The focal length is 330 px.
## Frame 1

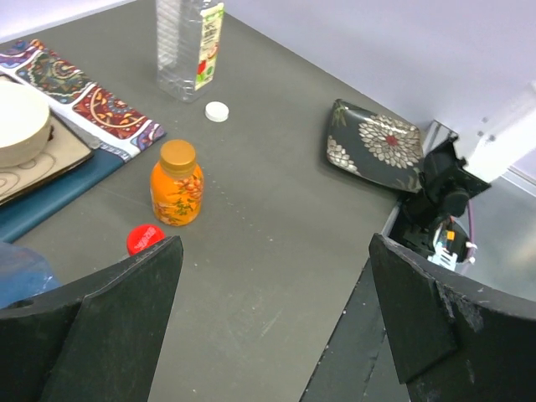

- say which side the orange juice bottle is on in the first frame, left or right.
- left
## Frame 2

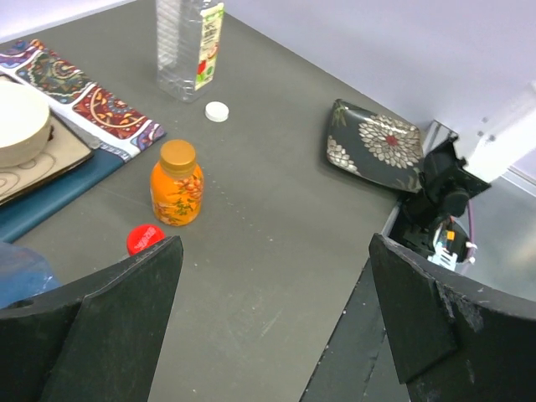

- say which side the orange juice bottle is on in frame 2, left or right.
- left
